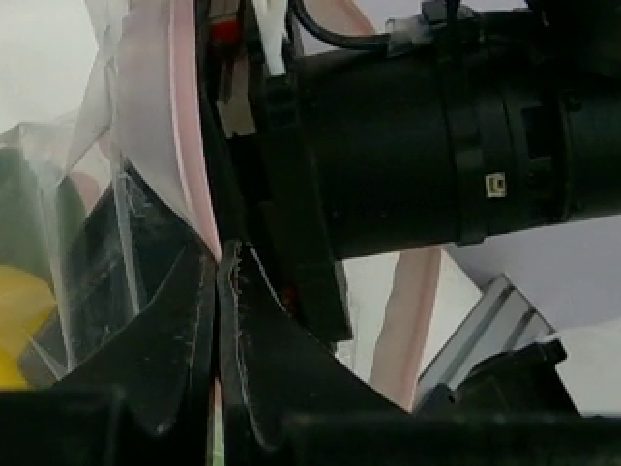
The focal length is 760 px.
Prompt: What's the z-distance of the pink zip strip at column 184, row 76 from the camera?
(A) 6 inches
(B) 11 inches
(C) 20 inches
(D) 3 inches
Response: A

Prompt: Where along the depth axis is point column 295, row 80, counting from the camera?
(A) 14 inches
(B) 7 inches
(C) 4 inches
(D) 2 inches
Response: B

Prompt: Is point column 592, row 174 nearer than 9 inches to the camera or not?
(A) No
(B) Yes
Response: B

Prompt: Please compare point column 538, row 439 and point column 351, row 134 and say which is nearer to the camera.
(A) point column 351, row 134
(B) point column 538, row 439
Response: B

Prompt: What's the distance from my viewpoint to point column 620, row 393?
(A) 17 inches
(B) 32 inches
(C) 5 inches
(D) 9 inches
Response: A

Prompt: I'm wondering how far the pink zip strip at column 184, row 76 is from point column 351, row 134.
(A) 1 inch
(B) 2 inches
Response: B

Prompt: At what distance from the camera does point column 567, row 126 appear?
(A) 7 inches
(B) 12 inches
Response: A

